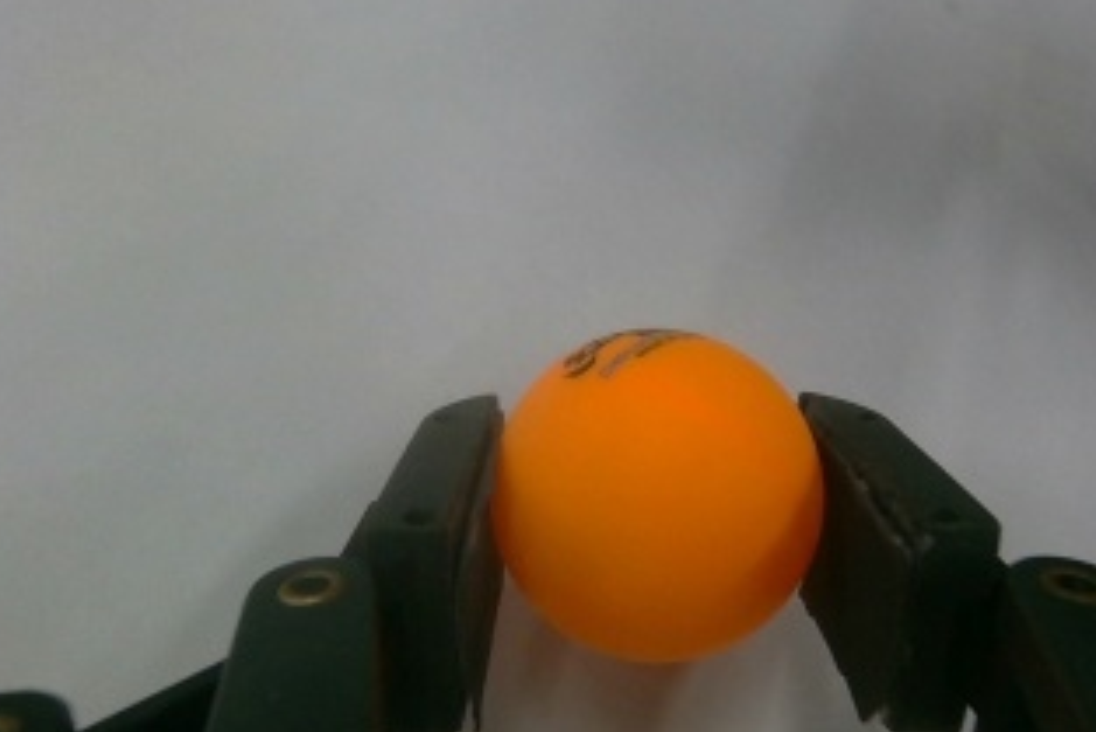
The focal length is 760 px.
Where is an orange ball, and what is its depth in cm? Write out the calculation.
Position in the image: (660, 467)
Endpoints: (656, 330), (656, 660)
Size in the image = 660 - 330 = 330 px
Real size ≈ 3.6 cm
Distance = focal length * real size / size in the image = 760 * 3.6 / 330 = 8.3 cm
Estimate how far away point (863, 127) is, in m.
0.199
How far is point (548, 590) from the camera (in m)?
0.083
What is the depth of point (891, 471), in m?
0.079
